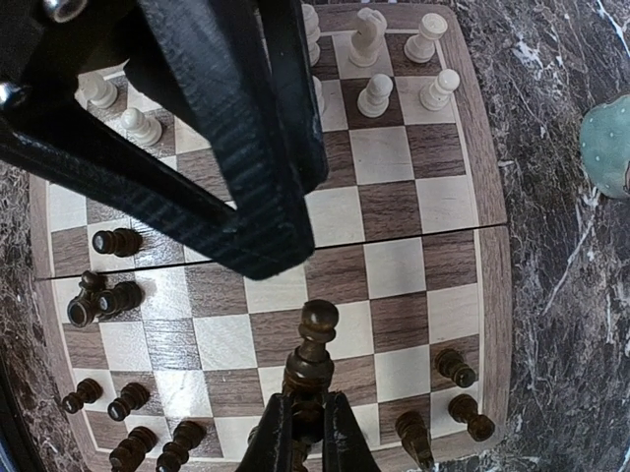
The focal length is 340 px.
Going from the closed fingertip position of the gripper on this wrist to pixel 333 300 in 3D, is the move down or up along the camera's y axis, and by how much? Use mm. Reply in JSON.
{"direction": "up", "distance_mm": 20}

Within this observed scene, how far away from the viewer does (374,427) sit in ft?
0.547

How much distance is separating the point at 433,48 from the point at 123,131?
0.594 ft

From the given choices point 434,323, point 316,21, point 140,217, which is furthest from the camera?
point 434,323

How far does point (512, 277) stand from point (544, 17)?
0.223 m

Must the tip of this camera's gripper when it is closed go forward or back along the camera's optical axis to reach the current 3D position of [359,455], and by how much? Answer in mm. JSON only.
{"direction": "back", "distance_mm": 32}

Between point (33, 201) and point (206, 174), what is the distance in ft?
0.405

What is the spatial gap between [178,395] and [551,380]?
258mm

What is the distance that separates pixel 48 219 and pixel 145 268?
0.077 m

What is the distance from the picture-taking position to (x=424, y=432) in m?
0.145

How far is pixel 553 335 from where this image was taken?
0.191 metres

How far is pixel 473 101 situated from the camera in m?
0.167

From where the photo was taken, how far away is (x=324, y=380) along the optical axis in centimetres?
9.3

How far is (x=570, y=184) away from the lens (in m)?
0.192

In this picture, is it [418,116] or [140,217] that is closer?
[140,217]

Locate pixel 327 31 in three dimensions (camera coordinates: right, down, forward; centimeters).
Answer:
(1.2, -11.7, 16.9)

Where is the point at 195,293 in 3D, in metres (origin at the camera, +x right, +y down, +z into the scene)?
(-0.057, 0.029, 0.167)

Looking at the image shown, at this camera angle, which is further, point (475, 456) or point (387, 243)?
point (475, 456)

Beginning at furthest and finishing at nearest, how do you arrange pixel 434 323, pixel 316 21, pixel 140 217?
pixel 434 323
pixel 316 21
pixel 140 217

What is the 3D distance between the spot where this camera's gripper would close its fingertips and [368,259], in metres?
0.089

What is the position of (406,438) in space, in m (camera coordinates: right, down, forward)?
(0.052, 0.104, 0.148)

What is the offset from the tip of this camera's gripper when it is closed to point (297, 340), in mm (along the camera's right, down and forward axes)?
(-4, 1, 73)

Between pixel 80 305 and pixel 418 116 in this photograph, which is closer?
pixel 80 305

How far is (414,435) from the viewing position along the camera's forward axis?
0.479 ft

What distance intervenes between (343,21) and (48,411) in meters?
0.353

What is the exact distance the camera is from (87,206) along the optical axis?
0.167m

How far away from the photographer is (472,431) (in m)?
0.138
